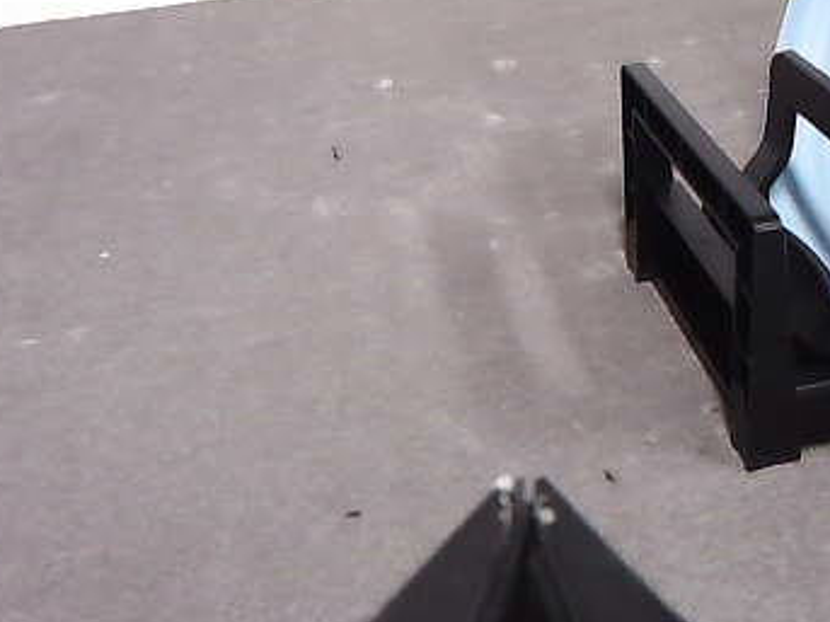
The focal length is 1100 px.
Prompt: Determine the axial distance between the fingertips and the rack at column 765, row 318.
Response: 14.9 centimetres in the pointing direction.

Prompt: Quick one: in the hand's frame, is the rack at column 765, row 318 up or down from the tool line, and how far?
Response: Move 3.4 centimetres down.

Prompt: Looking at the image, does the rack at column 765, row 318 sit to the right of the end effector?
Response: yep

